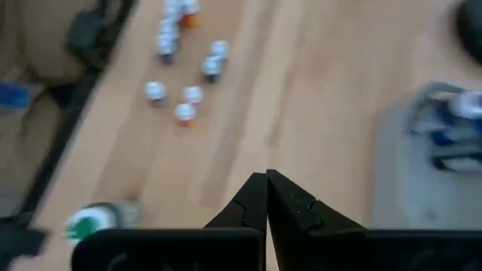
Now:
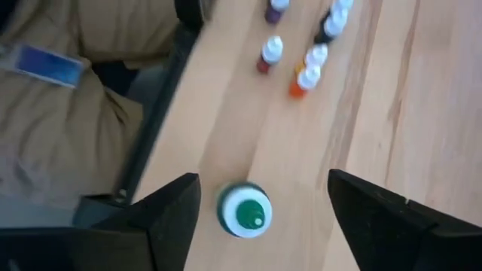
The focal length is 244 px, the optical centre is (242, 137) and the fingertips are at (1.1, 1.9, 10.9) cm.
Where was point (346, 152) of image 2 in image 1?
[227, 173]
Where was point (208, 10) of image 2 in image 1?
[107, 57]
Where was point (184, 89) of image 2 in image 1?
[87, 125]
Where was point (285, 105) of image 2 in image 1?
[177, 132]
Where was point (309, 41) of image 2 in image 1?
[200, 78]
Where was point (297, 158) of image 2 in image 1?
[183, 180]
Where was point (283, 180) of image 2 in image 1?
[169, 200]
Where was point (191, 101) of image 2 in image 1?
[92, 135]
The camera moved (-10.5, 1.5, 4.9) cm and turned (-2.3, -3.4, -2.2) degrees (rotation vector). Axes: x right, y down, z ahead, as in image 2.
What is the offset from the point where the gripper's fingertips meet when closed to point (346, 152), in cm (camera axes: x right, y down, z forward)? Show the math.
Same point in image 1: (227, 173)
Lens distortion: small
Without the rotation = (227, 173) rotated by (2.3, 3.4, 2.2) degrees = (240, 163)
Shift in x = 240 - 346 = -106 px
Pixels from centre = 240 - 242 = -2 px
Depth = (focal length · move right - pixels from centre · move ahead) / shift = (244 · (-10.5) - (-2) · 4.9) / (-106) = (-2562 - (-9.8)) / (-106) = -2552.2 / (-106) = 24.1 cm
Right of the camera = (x - centre x) · depth / focal length = (346 - 242) · 24.1 / 244 = 10.3 cm
Down from the camera = (y - centre y) · depth / focal length = (152 - 137) · 24.1 / 244 = 1.5 cm
Offset = (right, down, depth) - fingertips = (10.3, 1.5, 24.1) - (1.1, 1.9, 10.9) = (9.2, -0.4, 13.2) cm
Would the fingertips close on that exact spot? no
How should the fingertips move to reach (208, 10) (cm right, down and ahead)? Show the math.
Same point in image 1: (107, 57)
Lens distortion: small
Without the rotation = (107, 57) rotated by (2.3, 3.4, 2.2) degrees = (127, 44)
Shift in x = 127 - 208 = -81 px
Pixels from centre = 127 - 242 = -115 px
Depth = (focal length · move right - pixels from centre · move ahead) / shift = (244 · (-10.5) - (-115) · 4.9) / (-81) = (-2562 - (-563.5)) / (-81) = -1998.5 / (-81) = 24.7 cm
Right of the camera = (x - centre x) · depth / focal length = (208 - 242) · 24.7 / 244 = -3.4 cm
Down from the camera = (y - centre y) · depth / focal length = (10 - 137) · 24.7 / 244 = -12.9 cm
Offset = (right, down, depth) - fingertips = (-3.4, -12.9, 24.7) - (1.1, 1.9, 10.9) = (-4.5, -14.8, 13.8) cm
Would the fingertips close on that exact spot? no
